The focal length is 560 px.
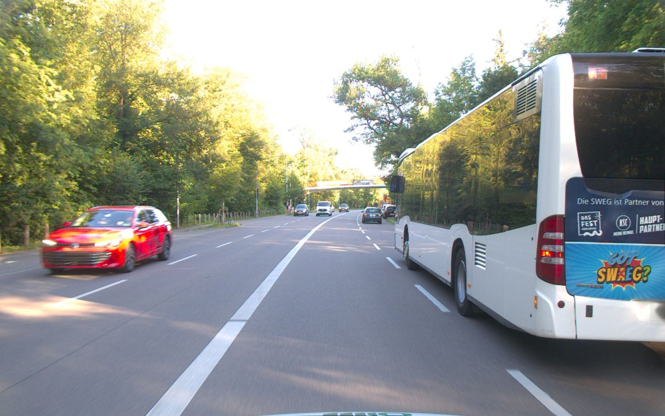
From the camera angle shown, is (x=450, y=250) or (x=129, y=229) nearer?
(x=450, y=250)

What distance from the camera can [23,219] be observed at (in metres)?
21.4

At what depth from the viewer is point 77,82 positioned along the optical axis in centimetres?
2641

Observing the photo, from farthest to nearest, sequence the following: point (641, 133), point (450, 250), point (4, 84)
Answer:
point (4, 84) > point (450, 250) > point (641, 133)

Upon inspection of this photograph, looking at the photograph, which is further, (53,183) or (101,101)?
(101,101)

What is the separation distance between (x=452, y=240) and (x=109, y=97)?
28.2 meters

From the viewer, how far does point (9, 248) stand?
70.6 ft

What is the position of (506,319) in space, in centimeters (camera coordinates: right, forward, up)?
(187, 620, -121)

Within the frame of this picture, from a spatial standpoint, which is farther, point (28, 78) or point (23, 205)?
point (23, 205)

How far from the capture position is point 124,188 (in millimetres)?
29710

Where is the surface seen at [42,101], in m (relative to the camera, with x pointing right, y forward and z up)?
(-10.32, 19.54, 3.44)

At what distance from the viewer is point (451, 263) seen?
29.5 ft

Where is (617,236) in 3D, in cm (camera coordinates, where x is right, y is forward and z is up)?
(210, 421, -23)

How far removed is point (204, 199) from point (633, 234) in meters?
49.1

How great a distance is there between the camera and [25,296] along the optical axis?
9.55 m

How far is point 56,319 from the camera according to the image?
24.8ft

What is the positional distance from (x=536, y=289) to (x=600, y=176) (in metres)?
1.36

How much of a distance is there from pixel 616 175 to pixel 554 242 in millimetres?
818

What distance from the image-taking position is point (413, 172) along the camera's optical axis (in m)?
13.7

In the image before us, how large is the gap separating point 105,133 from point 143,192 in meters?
3.84

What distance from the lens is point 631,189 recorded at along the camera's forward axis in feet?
13.9

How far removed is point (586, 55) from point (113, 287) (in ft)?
29.7

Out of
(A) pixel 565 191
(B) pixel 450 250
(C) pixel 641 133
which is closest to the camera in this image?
(C) pixel 641 133
